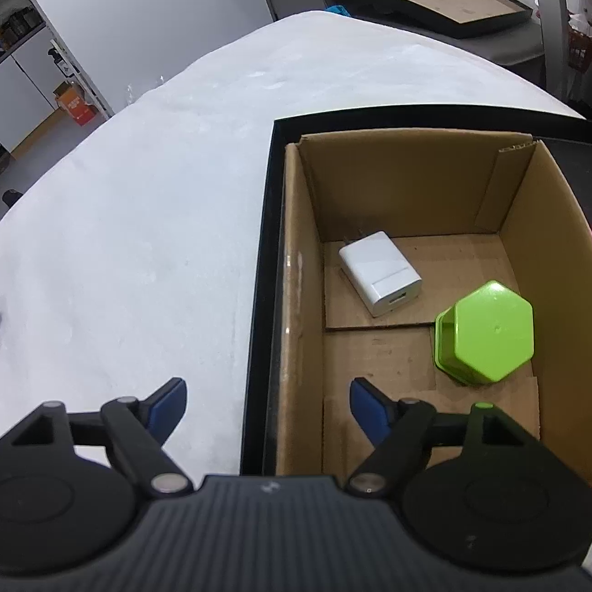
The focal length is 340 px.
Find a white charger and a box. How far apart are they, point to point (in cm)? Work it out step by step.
White charger: at (386, 281), depth: about 19.1 cm
Box: at (508, 219), depth: about 18.7 cm
Difference in the image plane: about 10.6 cm
Depth difference = 19.1 - 18.7 = 0.4 cm
Distance = sqrt(difference in the image plane^2 + depth difference^2) = sqrt(10.6^2 + 0.4^2) = 10.6 cm
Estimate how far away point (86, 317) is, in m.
0.300
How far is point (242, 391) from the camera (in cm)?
22.4
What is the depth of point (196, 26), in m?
1.069
